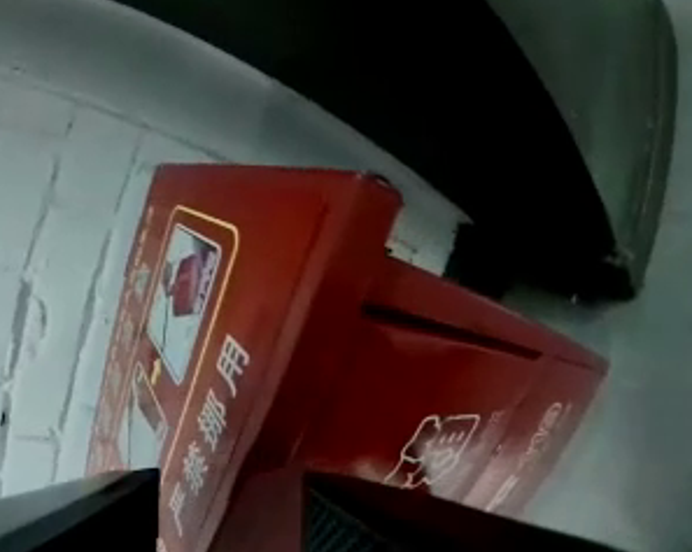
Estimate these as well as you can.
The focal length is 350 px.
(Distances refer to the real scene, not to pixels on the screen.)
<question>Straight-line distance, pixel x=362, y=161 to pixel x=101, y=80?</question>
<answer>25.7 centimeters</answer>
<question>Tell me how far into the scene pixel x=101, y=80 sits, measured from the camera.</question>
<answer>20.8 centimeters</answer>
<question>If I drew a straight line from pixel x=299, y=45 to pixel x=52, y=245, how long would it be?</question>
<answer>26.1 centimeters</answer>
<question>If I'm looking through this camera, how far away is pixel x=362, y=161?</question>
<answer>37.2 centimeters</answer>
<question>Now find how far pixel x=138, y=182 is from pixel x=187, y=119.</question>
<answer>6.6 centimeters</answer>
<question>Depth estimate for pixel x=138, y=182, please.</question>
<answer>24.8 centimeters</answer>
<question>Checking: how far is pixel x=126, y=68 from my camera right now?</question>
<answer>21.7 centimeters</answer>
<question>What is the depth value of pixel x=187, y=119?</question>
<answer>25.7 centimeters</answer>
